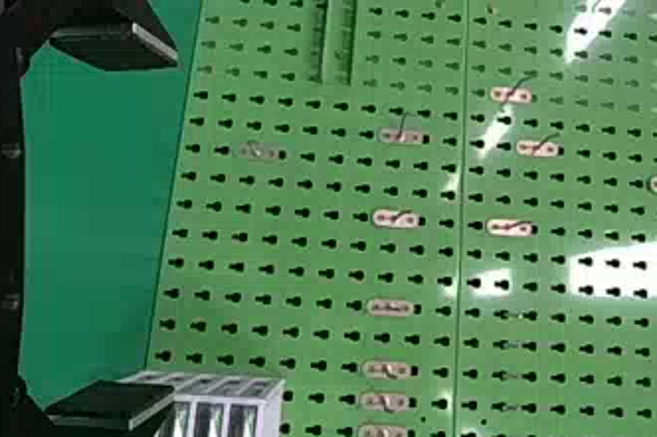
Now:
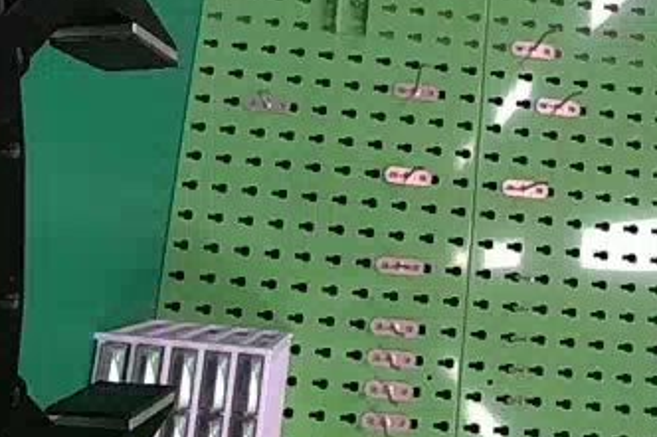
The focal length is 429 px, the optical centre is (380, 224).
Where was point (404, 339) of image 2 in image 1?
[397, 380]
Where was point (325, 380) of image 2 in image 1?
[318, 426]
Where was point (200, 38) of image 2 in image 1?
[190, 92]
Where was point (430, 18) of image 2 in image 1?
[411, 67]
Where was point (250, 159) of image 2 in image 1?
[240, 206]
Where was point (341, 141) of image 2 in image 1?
[329, 186]
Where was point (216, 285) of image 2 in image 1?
[208, 333]
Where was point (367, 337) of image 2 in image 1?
[359, 380]
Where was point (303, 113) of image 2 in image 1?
[292, 160]
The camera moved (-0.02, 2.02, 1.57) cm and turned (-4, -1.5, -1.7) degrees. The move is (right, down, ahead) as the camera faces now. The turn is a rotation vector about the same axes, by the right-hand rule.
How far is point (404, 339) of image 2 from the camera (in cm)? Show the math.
In image 1: (397, 380)
Lens distortion: small
Corrected for the turn = (397, 380) rotated by (4, 1.5, 1.7) degrees = (404, 348)
Disparity in y = 348 - 339 = 9 px, too small to triangulate
Estimated depth ≈ 69.5 cm
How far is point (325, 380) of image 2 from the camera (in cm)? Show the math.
In image 1: (318, 426)
Lens distortion: small
Corrected for the turn = (318, 426) rotated by (4, 1.5, 1.7) degrees = (326, 388)
Disparity in y = 388 - 380 = 8 px, too small to triangulate
Estimated depth ≈ 71.6 cm
